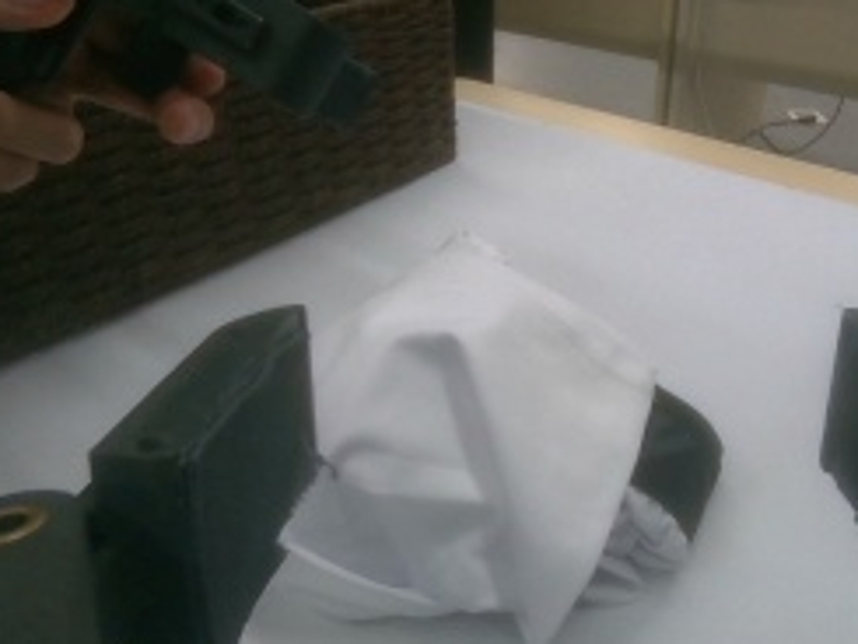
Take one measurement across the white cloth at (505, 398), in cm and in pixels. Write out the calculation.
True size ~ 10.0 cm
Edge pixels: (474, 612), (523, 279)
Apparent size = sqrt((523 - 474)**2 + (612 - 279)**2) = 337 px
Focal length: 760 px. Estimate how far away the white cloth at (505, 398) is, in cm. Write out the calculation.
Depth = focal length * true size / apparent size = 760 * 10.0 / 337 = 22.6 cm
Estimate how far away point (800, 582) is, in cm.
25.3
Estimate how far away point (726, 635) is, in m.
0.237
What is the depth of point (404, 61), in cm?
48.6
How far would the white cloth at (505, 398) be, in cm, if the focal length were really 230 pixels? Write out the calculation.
Depth = focal length * true size / apparent size = 230 * 10.0 / 337 = 6.8 cm
